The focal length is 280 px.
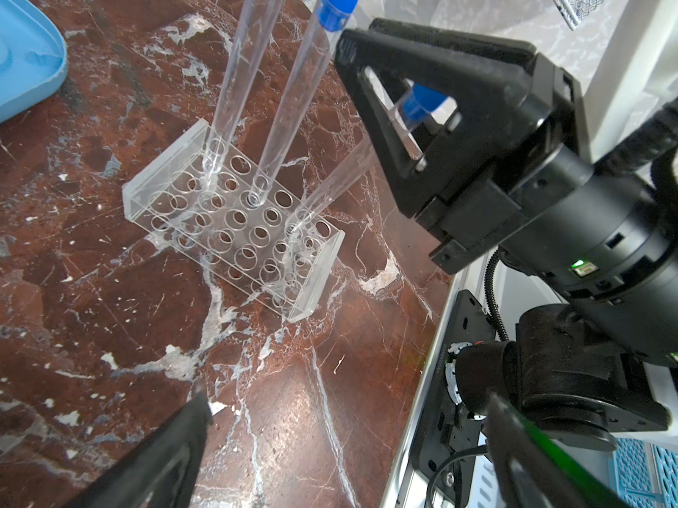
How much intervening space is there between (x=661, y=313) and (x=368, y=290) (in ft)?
0.651

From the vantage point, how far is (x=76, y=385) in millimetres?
154

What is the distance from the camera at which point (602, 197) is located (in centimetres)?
10.7

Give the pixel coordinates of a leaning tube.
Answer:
(336, 180)

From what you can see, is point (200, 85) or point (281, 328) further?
point (200, 85)

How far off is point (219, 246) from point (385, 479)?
0.217 meters

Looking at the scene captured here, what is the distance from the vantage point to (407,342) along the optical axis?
0.949ft

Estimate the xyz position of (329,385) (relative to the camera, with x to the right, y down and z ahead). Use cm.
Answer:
(-0.7, 9.9, 23.0)

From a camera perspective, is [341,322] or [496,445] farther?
[341,322]

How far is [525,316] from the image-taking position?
0.778ft

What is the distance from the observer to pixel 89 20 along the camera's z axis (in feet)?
0.719

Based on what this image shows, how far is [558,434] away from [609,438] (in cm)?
2.8

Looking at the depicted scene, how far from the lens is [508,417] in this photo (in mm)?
80

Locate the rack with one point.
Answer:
(315, 281)

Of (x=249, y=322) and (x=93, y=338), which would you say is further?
(x=249, y=322)

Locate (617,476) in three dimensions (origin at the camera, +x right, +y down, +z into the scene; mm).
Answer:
(413, 308, 412)

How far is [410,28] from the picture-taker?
0.436 feet

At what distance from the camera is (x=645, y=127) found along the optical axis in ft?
0.292

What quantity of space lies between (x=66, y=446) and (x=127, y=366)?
0.128 feet
